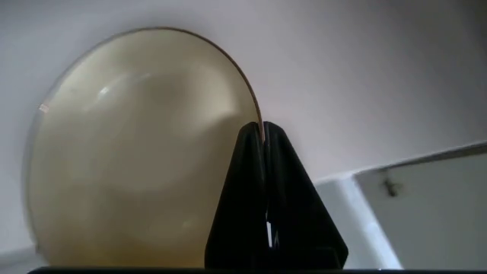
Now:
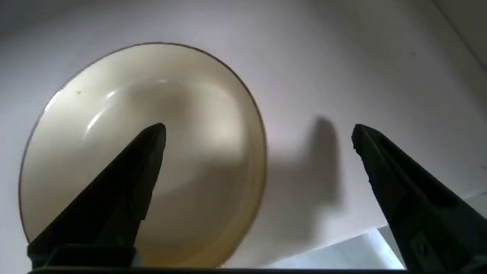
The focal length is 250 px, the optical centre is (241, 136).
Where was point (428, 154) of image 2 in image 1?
[431, 106]
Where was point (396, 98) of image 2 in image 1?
[408, 53]
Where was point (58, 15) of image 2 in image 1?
out of view
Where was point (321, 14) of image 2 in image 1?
out of view
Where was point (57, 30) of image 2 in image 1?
out of view
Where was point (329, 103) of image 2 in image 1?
[345, 52]
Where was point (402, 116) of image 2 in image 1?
[411, 70]
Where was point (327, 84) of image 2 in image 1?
[345, 35]
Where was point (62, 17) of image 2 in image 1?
out of view
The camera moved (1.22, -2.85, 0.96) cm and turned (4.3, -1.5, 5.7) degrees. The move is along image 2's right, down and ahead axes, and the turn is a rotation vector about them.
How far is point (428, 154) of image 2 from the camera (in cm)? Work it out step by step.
In image 1: (431, 106)
Lens distortion: small
Corrected for the turn = (431, 106) rotated by (-4.3, 1.5, -5.7) degrees = (437, 105)
Parallax in y = 105 - 154 = -49 px
Pixels from centre = 105 - 136 = -31 px
Depth = (focal length · move down - pixels from centre · move ahead) / parallax = (250 · (-2.85) - (-31) · 0.96) / (-49) = (-712.5 - (-29.76)) / (-49) = -682.74 / (-49) = 13.9 cm
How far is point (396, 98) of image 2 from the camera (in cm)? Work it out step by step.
In image 1: (408, 53)
Lens distortion: small
Corrected for the turn = (408, 53) rotated by (-4.3, 1.5, -5.7) degrees = (405, 56)
Parallax in y = 56 - 98 = -42 px
Pixels from centre = 56 - 136 = -80 px
Depth = (focal length · move down - pixels from centre · move ahead) / parallax = (250 · (-2.85) - (-80) · 0.96) / (-42) = (-712.5 - (-76.8)) / (-42) = -635.7 / (-42) = 15.1 cm
